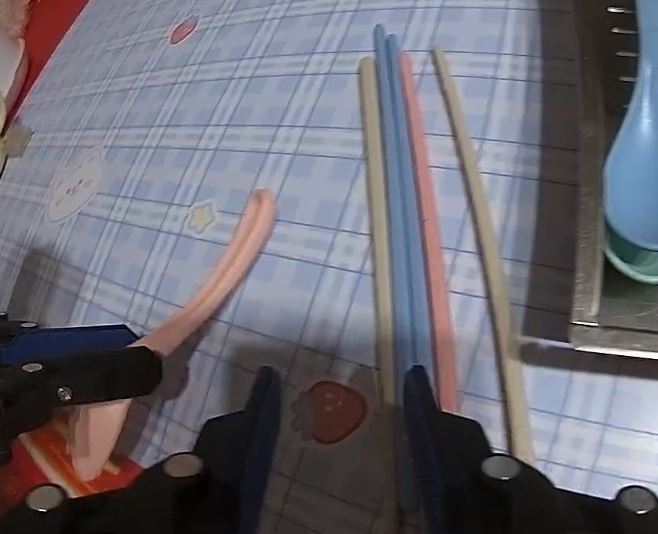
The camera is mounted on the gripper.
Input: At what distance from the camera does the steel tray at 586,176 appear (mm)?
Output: It's 120 mm away.
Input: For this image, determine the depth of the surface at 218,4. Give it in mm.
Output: Estimated at 304 mm.
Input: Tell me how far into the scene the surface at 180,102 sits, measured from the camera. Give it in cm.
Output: About 27.4 cm from the camera.
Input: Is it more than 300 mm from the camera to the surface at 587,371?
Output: no
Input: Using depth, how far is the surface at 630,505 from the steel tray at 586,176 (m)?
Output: ~0.092 m
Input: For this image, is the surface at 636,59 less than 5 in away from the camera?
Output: no
